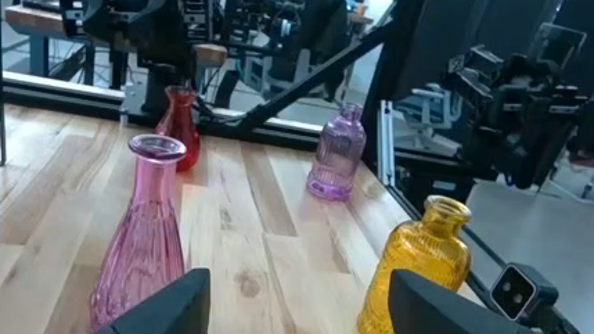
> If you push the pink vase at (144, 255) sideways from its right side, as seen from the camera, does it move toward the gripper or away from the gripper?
away from the gripper
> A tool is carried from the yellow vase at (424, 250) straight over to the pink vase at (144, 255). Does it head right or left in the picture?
left
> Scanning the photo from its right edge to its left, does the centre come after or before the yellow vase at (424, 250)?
after
